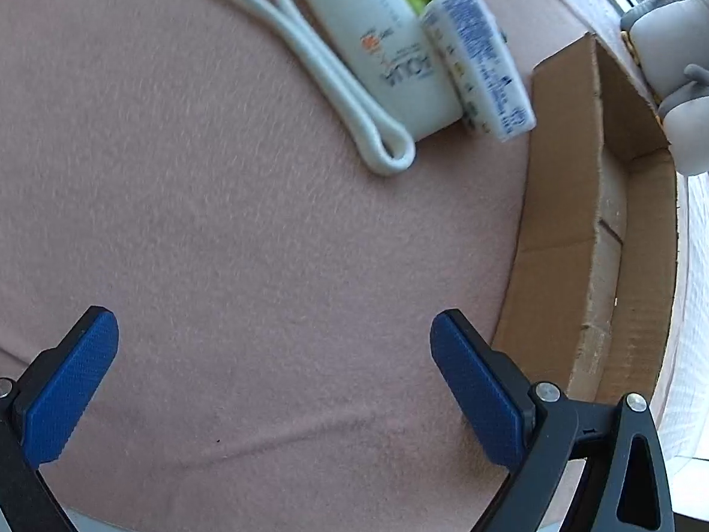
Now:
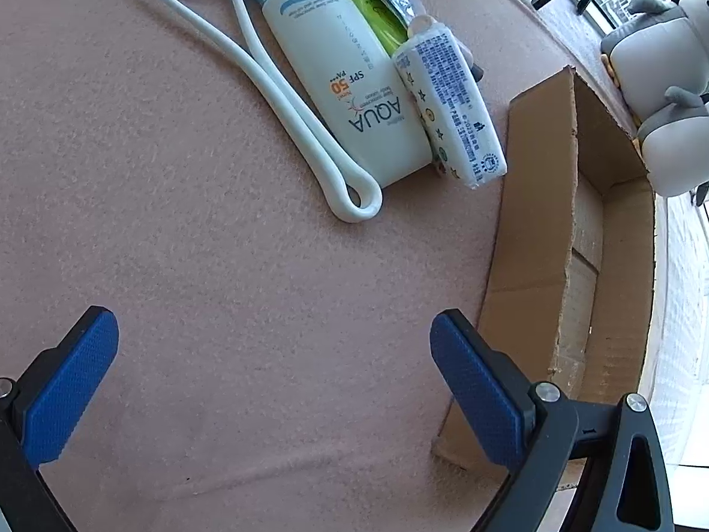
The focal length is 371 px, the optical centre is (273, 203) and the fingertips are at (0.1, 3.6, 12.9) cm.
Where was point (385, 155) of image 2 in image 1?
[416, 108]
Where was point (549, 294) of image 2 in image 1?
[581, 252]
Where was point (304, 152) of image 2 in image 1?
[337, 105]
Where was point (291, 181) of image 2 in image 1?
[324, 133]
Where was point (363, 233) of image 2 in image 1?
[396, 187]
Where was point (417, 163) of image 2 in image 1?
[447, 117]
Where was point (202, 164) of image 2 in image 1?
[236, 117]
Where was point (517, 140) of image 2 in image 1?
[541, 105]
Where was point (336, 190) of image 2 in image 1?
[370, 142]
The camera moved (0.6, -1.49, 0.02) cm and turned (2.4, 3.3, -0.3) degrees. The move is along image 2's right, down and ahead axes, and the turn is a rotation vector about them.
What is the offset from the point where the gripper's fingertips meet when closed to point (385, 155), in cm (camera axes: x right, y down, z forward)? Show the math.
In image 1: (416, 108)
Lens distortion: too large to triangulate
Estimated depth ~ 17.1 cm
Right of the camera ~ 5.4 cm
Down from the camera ~ -2.3 cm
Offset = (right, down, depth) - fingertips = (5.4, -2.3, 17.1) - (0.1, 3.6, 12.9) = (5.3, -5.9, 4.2) cm
If I closed now, would that point be between the fingertips? no
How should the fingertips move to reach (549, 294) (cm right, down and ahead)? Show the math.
In image 1: (581, 252)
Lens distortion: too large to triangulate
Estimated depth ~ 14.1 cm
Right of the camera ~ 13.6 cm
Down from the camera ~ 4.5 cm
Offset = (right, down, depth) - fingertips = (13.6, 4.5, 14.1) - (0.1, 3.6, 12.9) = (13.5, 0.9, 1.2) cm
If I closed now, would that point be between the fingertips? no
